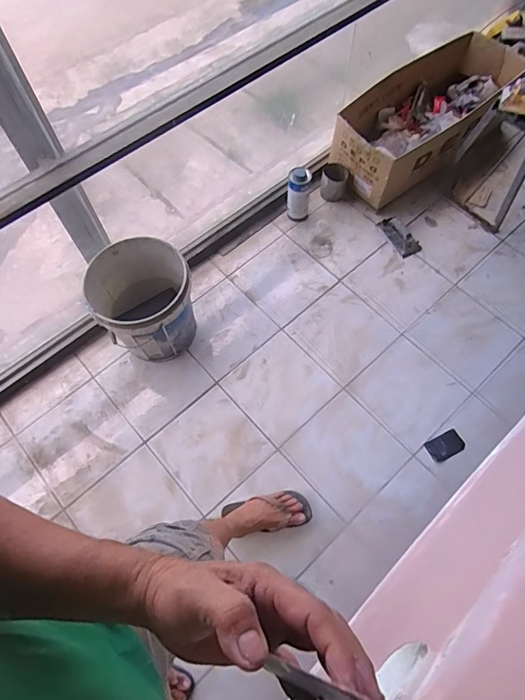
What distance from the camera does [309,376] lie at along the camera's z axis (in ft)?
4.859

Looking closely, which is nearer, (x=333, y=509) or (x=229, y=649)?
(x=229, y=649)

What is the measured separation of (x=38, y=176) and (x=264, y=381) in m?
0.874

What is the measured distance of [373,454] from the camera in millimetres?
1364

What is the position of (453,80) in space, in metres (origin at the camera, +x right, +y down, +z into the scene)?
(0.830, -1.167, 1.890)

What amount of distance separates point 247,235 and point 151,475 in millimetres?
971

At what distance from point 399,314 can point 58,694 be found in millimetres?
1477

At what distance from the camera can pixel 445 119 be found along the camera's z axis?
5.892 feet

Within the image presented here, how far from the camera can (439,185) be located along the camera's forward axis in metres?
1.836

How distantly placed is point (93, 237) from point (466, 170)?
1546mm

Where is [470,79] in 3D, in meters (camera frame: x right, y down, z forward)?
(0.899, -1.171, 1.887)

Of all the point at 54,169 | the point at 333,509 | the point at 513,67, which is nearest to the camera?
the point at 54,169

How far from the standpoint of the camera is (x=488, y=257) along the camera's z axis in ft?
5.625

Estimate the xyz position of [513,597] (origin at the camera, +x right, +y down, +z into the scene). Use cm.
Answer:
(25.6, 25.3, 44.6)

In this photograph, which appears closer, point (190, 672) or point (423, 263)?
point (190, 672)

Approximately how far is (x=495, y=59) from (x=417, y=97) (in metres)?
0.385

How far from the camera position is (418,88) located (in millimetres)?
1835

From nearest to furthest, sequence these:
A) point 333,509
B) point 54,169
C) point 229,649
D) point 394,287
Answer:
point 229,649 < point 54,169 < point 333,509 < point 394,287

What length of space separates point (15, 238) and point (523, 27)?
277.6 centimetres

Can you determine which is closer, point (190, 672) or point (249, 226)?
point (190, 672)

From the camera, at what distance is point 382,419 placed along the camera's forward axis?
4.591 ft

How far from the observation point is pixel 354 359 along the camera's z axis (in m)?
1.493

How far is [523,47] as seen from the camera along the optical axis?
2031 mm
